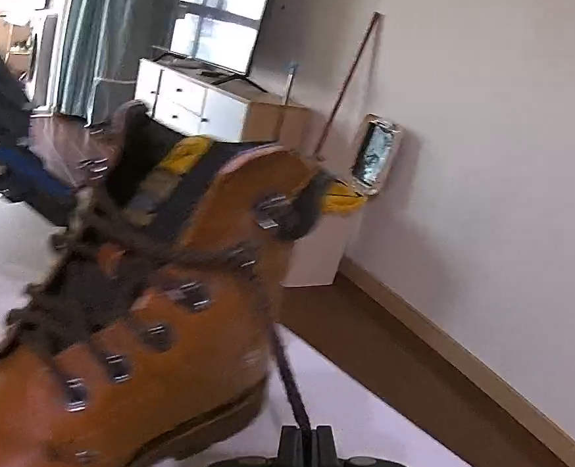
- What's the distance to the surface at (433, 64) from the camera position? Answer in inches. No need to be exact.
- around 64 inches
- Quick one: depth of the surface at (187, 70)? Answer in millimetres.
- around 2515 millimetres
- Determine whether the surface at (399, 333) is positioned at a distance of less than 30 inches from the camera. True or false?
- false
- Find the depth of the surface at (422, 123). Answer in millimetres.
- around 1689 millimetres
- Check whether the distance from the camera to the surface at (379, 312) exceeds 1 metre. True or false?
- true
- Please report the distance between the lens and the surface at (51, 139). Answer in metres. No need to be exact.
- around 2.94 metres
